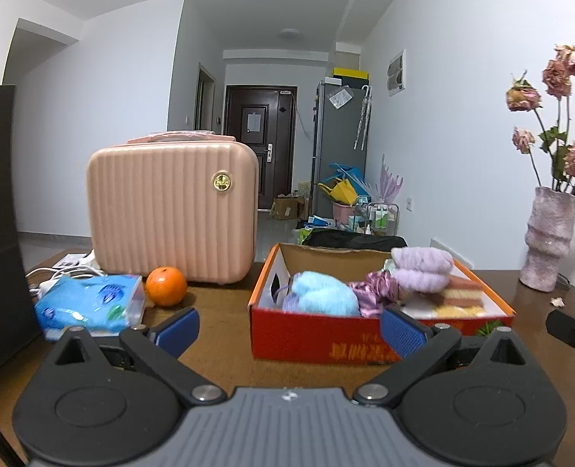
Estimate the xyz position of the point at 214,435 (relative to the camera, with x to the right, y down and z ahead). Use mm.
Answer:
(-14, 39, 43)

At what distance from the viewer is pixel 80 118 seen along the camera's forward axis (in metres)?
2.255

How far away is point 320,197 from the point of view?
9.887 feet

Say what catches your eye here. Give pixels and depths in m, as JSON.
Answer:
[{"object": "purple satin scrunchie", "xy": [374, 290], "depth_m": 0.343}, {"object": "layered sponge block", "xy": [466, 290], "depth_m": 0.312}, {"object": "lilac plush", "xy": [424, 269], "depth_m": 0.308}, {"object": "pink ribbed case", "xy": [171, 212], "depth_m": 0.418}, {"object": "blue tissue pack", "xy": [91, 303], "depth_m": 0.274}]

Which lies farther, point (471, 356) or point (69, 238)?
point (69, 238)

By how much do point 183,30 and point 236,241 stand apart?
9.479 feet

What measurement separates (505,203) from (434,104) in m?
0.852

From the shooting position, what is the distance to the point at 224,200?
1.367ft

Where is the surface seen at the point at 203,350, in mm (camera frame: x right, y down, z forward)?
(-99, 137, 305)

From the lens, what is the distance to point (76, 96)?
85.65 inches

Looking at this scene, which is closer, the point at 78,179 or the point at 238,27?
the point at 78,179

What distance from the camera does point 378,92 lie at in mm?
2443

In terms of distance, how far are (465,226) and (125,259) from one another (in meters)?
1.323

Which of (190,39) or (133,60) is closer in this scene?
(133,60)

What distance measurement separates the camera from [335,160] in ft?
9.582

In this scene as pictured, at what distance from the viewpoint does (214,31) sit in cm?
304.8

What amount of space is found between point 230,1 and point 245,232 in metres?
3.144

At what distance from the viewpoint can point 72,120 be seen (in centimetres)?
224.8
